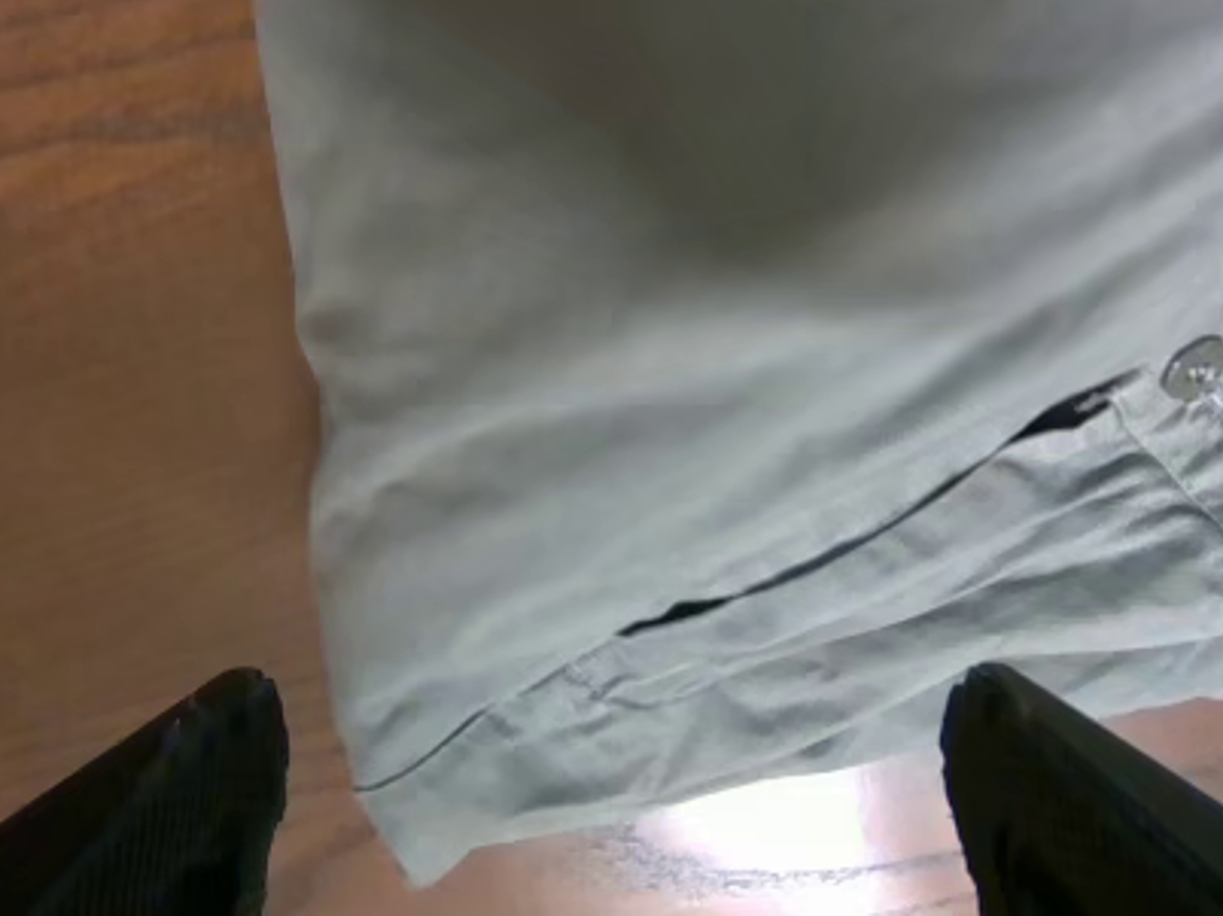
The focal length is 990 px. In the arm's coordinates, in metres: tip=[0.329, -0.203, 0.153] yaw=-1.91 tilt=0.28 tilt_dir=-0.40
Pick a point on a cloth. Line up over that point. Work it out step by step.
Cloth: at (816, 126)
Where the gripper would land: (604, 427)
Gap right in the image ≈ 0.044 m
Gap up in the image ≈ 0.064 m
Image right, in the arm's axes = (cos(yaw), sin(yaw)) = (cos(-1.91), sin(-1.91)) = (-0.333, -0.943)
Image up, in the arm's axes = (-sin(yaw), cos(yaw)) = (0.943, -0.333)
Move = gap right × image right + gap up × image up = 0.044 × (-0.333, -0.943) + 0.064 × (0.943, -0.333) = (0.046, -0.063) m
Goal = tip + move = (0.329, -0.203) + (0.046, -0.063) = (0.375, -0.266) m
Distance to move = √(0.046² + (-0.063)²) = 0.078 m
Lined up already (within 0.02 m)? 0.078 ≥ 0.02, so no
